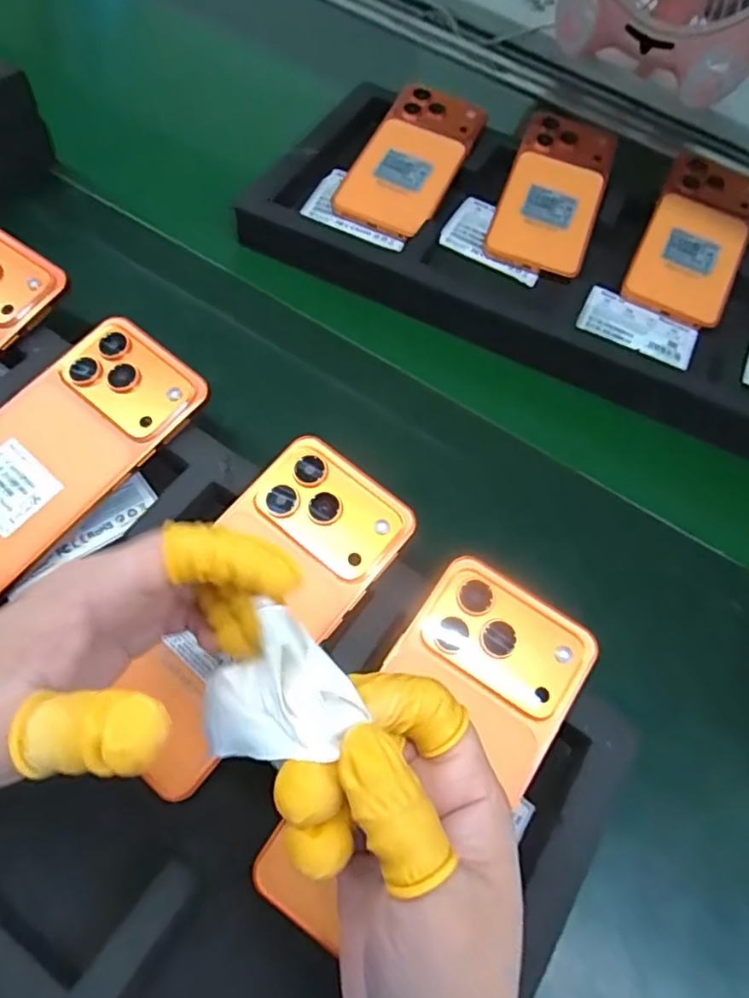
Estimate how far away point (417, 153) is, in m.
0.490
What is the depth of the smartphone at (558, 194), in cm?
49.1
